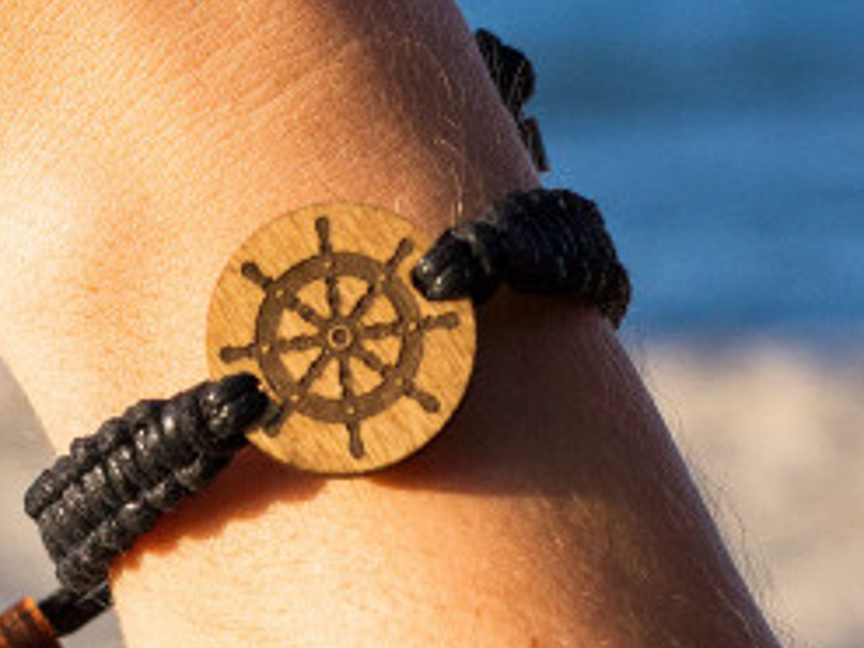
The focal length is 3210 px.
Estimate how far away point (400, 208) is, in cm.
31.3
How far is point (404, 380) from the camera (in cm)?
30.8
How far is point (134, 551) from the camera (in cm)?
31.6
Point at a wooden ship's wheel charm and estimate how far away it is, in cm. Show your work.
Location: (341, 338)
Opposite edges: (271, 222), (411, 453)
Span in pixels = sqrt((411 - 271)**2 + (453 - 222)**2) = 270 px
Actual span ~ 2.6 cm
Distance = focal length * actual span / span in pixels = 3210 * 2.6 / 270 = 30.9 cm
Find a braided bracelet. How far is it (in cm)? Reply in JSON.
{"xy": [299, 376], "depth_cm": 31.3}
